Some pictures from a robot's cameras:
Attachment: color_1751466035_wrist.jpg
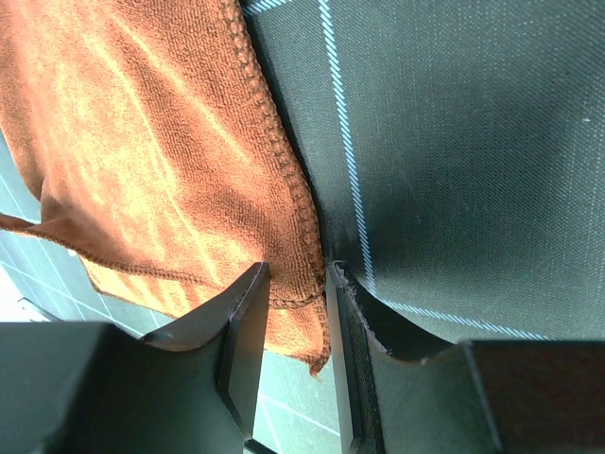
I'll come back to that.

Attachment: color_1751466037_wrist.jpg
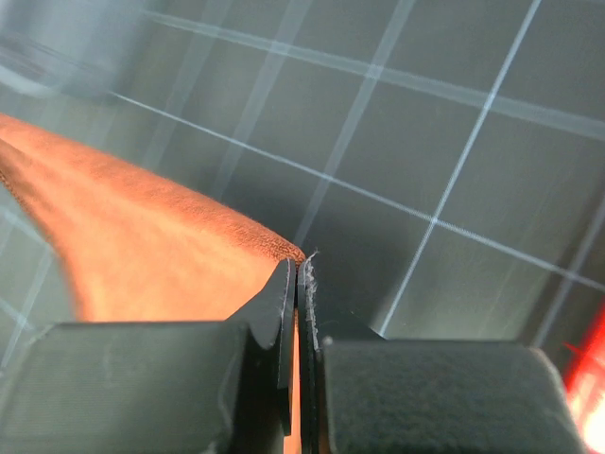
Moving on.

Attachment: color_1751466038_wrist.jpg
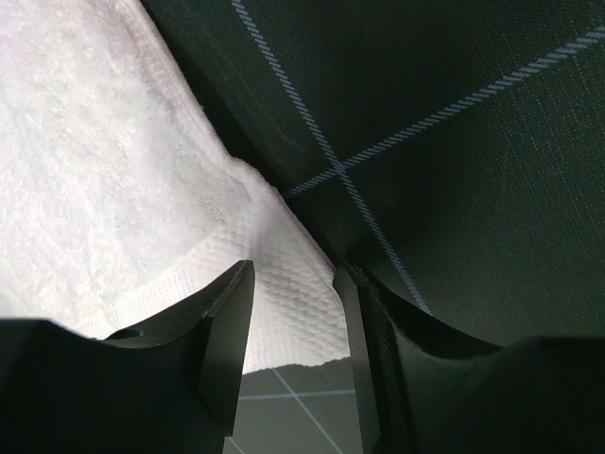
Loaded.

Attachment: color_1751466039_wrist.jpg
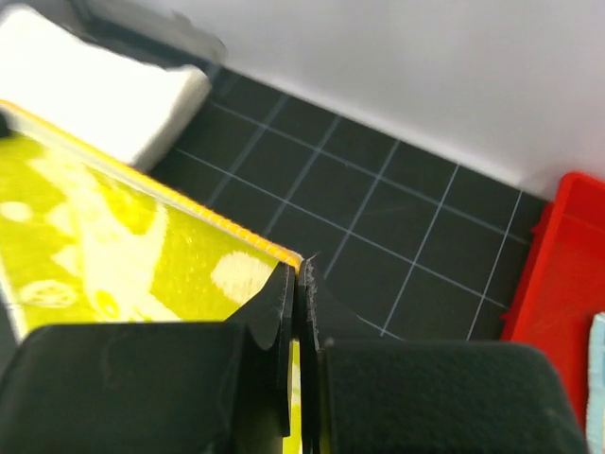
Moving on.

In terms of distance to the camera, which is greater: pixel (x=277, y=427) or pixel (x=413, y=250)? Pixel (x=413, y=250)
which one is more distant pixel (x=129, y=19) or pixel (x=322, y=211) Pixel (x=129, y=19)
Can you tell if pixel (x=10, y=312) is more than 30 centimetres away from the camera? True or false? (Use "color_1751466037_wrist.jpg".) True
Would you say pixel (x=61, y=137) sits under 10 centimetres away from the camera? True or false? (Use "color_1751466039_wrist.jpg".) False
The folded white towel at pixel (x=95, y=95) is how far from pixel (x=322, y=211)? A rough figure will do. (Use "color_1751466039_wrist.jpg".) Approximately 43 centimetres
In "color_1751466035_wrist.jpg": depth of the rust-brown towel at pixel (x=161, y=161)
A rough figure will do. Approximately 17 centimetres
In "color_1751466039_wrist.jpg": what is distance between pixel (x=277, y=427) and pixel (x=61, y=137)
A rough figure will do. Approximately 18 centimetres
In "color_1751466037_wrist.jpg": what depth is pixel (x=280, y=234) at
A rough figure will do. Approximately 34 centimetres
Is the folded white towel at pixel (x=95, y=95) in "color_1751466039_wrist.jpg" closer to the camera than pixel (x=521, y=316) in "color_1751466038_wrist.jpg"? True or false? False
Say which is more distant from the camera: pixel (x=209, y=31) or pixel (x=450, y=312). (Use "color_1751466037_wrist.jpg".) Pixel (x=209, y=31)
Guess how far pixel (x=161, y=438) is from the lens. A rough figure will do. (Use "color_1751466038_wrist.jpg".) Approximately 7 centimetres
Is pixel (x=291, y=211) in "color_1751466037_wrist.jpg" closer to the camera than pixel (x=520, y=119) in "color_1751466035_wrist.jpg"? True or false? False
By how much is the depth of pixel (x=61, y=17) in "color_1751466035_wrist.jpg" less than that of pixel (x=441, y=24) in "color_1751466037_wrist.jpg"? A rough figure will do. 13 centimetres
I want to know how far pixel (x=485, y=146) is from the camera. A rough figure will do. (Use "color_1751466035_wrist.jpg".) Approximately 10 centimetres
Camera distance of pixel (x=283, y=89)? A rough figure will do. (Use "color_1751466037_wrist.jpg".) Approximately 36 centimetres
